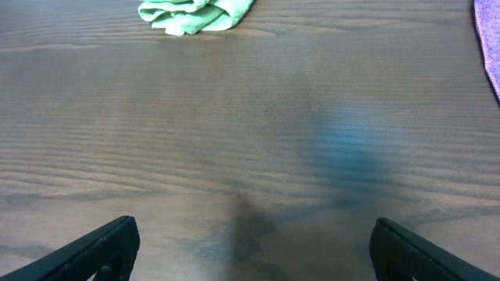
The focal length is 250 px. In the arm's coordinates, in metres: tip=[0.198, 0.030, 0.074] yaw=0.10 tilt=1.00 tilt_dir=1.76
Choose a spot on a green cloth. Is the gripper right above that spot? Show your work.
Green cloth: pixel (188, 16)
Going straight down, the gripper lands at: (267, 257)
Offset right in the image ~ -0.080 m
Offset up in the image ~ 0.245 m
Image right, in the arm's axes = (cos(yaw), sin(yaw)) = (cos(0.10), sin(0.10)) = (0.995, 0.100)
Image up, in the arm's axes = (-sin(yaw), cos(yaw)) = (-0.100, 0.995)
Move = offset right * image right + offset up * image up = -0.080 * (0.995, 0.100) + 0.245 * (-0.100, 0.995) = (-0.104, 0.236) m
New position = tip + move = (0.198, 0.030) + (-0.104, 0.236) = (0.094, 0.266) m
Distance to move = sqrt((-0.104)**2 + 0.236**2) = 0.258 m
Lined up (within 0.02 m)? 0.258 >= 0.02, so no
